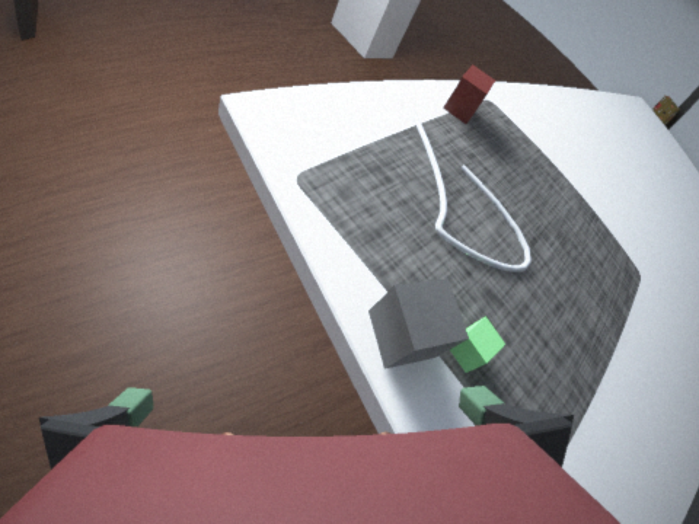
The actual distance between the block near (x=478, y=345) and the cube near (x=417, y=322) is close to 7 cm.
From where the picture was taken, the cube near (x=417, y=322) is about 26 cm away.
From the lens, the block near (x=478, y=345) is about 30 cm away.
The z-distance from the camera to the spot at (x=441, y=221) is 38 cm.
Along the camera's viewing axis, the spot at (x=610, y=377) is 38 cm out.
